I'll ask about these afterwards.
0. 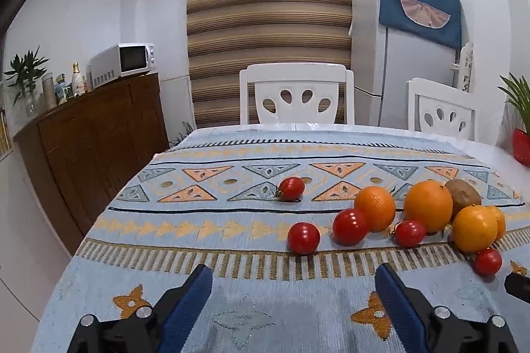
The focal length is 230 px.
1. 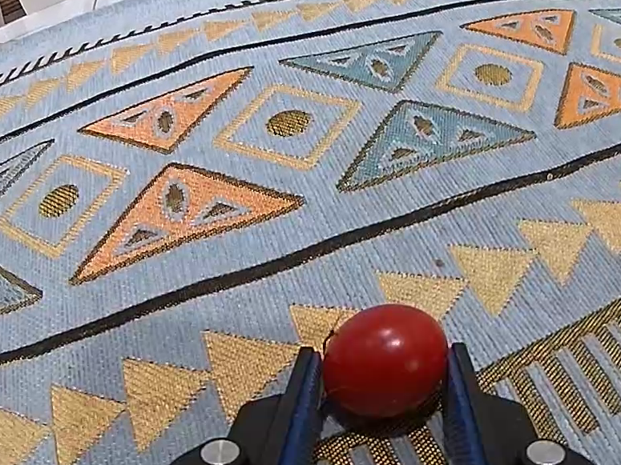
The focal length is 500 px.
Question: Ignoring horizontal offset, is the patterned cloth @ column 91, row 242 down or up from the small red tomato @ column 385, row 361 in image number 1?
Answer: Up

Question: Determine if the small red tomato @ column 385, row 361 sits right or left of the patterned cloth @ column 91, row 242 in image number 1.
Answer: Right

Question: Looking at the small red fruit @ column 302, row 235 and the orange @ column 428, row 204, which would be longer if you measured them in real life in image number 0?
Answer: The orange

